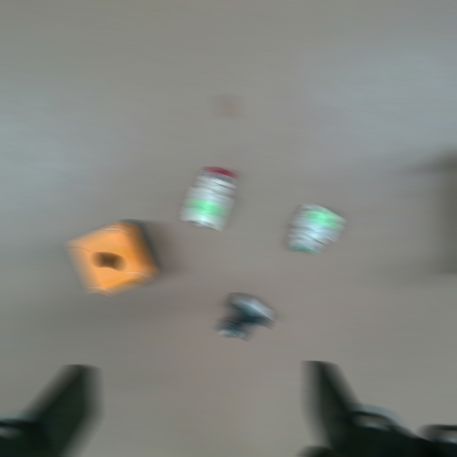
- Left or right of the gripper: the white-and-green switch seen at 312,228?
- Right
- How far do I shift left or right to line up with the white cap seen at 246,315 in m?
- 0.036m right
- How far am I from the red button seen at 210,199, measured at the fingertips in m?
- About 0.357m
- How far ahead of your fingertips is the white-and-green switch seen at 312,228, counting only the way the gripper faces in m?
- About 0.346m
